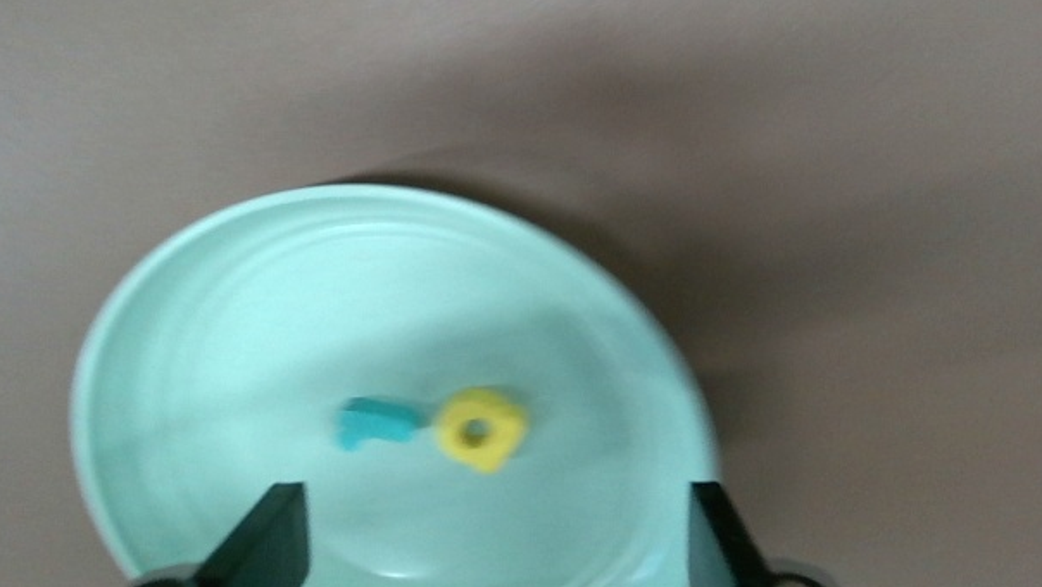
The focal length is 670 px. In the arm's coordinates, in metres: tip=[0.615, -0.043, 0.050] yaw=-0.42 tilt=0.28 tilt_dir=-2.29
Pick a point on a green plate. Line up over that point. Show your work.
Green plate: at (297, 302)
Going straight down, the gripper lands at: (520, 393)
Error right in the picture ≈ -0.066 m
Error up in the picture ≈ 0.031 m
Picture right, in the arm's axes = (cos(yaw), sin(yaw)) = (cos(-0.42), sin(-0.42)) = (0.913, -0.408)
Picture up, in the arm's axes = (-sin(yaw), cos(yaw)) = (0.408, 0.913)
Move = error right × picture right + error up × picture up = -0.066 × (0.913, -0.408) + 0.031 × (0.408, 0.913) = (-0.048, 0.055) m
New position = tip + move = (0.615, -0.043) + (-0.048, 0.055) = (0.567, 0.012) m
Length of the move = √((-0.048)² + 0.055²) = 0.073 m
Lined up to begin with (within 0.02 m)? 0.073 ≥ 0.02, so no
